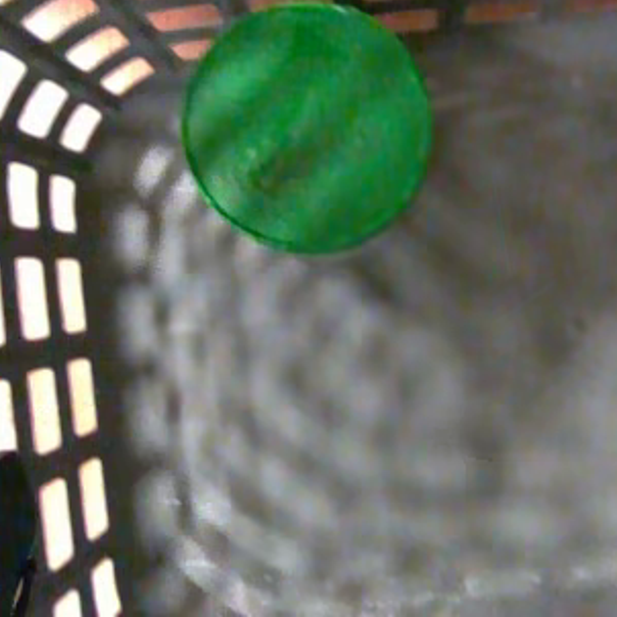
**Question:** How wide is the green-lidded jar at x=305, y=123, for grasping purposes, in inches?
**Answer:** approximately 2.5 in

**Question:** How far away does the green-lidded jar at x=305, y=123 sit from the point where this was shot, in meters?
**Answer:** approximately 0.168 m

